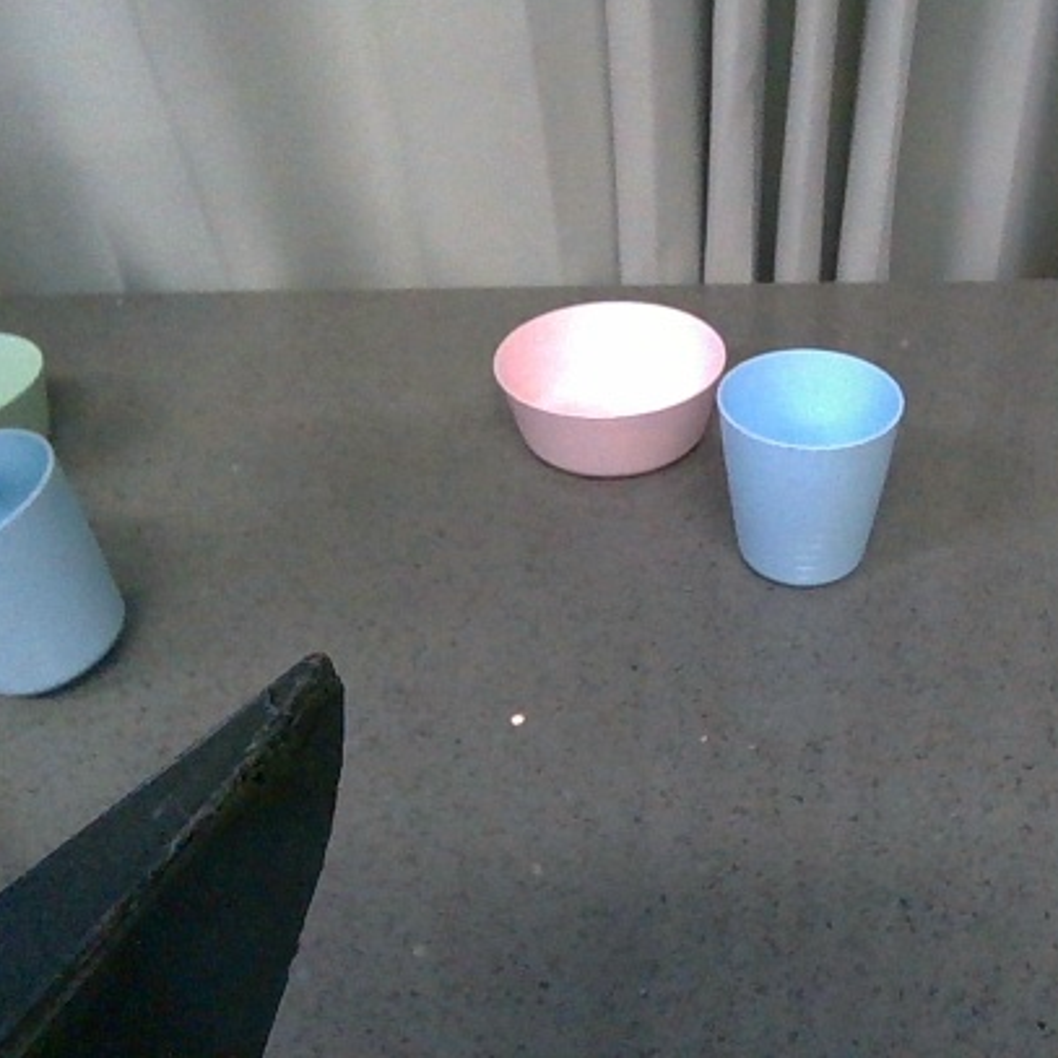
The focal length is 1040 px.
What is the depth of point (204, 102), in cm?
64.5
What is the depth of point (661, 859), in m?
0.34
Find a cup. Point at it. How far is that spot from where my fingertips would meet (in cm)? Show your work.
Where the fingertips would meet: at (763, 679), depth ~ 10.0 cm
Cup: at (812, 419), depth ~ 46.6 cm
Forward = object depth - fingertip depth = 46.6 - 10.0 = 36.6 cm
Right of the fingertips ~ 5.1 cm
Down from the fingertips ~ -3.4 cm
Straight-line distance = sqrt(forward**2 + right**2 + down**2) = sqrt(36.6**2 + 5.1**2 + (-3.4)**2) = 37.1 cm
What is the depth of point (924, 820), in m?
0.35
